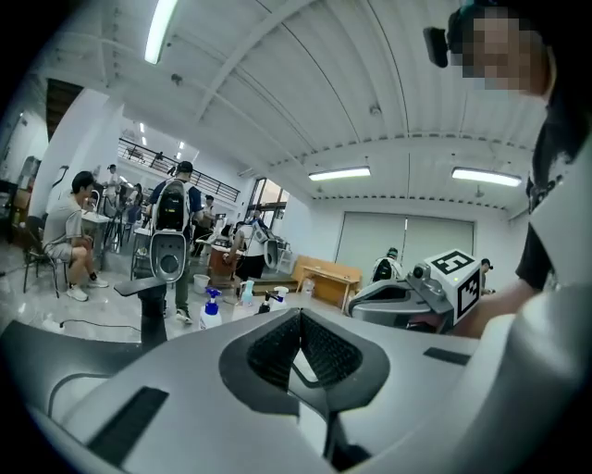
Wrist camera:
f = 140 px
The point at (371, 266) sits 327 centimetres from the camera.
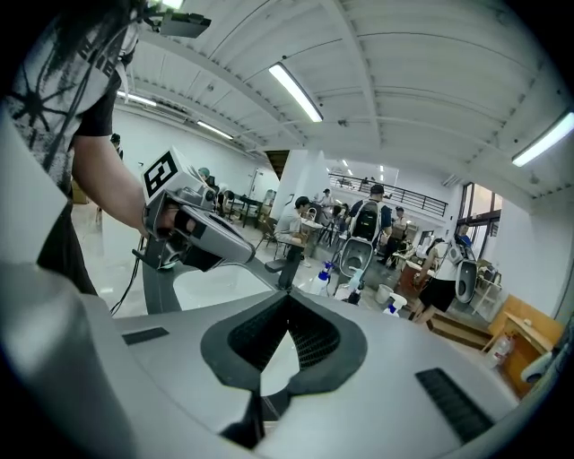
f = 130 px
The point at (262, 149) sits 413 centimetres from the camera.
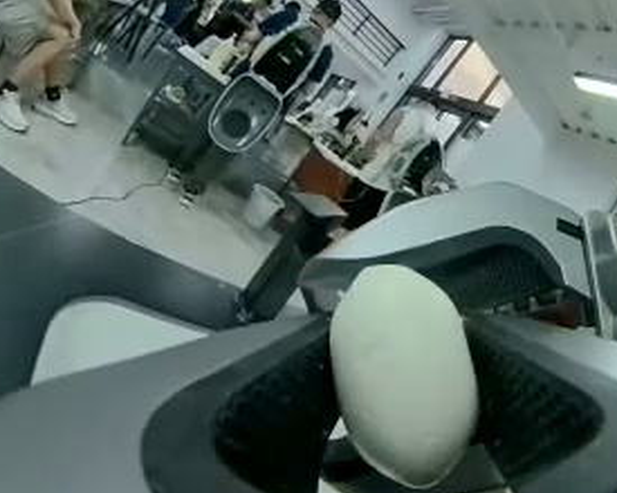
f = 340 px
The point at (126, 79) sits 234 centimetres from the camera.
